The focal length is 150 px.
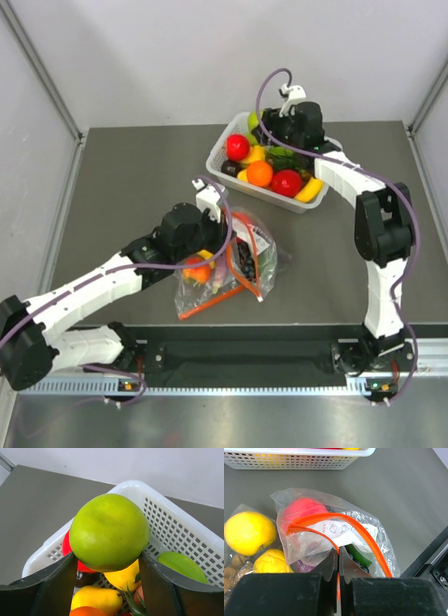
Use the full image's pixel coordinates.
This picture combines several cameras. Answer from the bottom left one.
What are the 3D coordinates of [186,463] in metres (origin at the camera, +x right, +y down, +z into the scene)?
(0.128, -0.117, 0.254)

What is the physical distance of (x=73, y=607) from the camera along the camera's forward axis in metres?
0.232

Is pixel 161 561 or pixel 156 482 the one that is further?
pixel 156 482

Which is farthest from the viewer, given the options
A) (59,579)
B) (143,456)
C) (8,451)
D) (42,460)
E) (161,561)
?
(8,451)

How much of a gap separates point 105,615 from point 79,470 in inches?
14.91

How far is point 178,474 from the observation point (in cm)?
28.4

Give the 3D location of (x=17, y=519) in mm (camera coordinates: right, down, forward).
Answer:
(-294, -37, 462)

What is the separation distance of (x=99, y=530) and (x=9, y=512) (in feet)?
1.643

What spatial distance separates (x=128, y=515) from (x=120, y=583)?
14.1cm

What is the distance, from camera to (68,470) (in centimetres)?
45.2

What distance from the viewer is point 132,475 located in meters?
0.345

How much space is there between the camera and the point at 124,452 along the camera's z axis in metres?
0.296

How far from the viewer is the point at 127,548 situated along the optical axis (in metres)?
0.118

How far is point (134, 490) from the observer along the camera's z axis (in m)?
0.262

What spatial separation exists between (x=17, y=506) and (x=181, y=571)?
1.677ft

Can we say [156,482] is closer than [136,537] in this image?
No

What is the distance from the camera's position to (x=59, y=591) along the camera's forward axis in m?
0.094
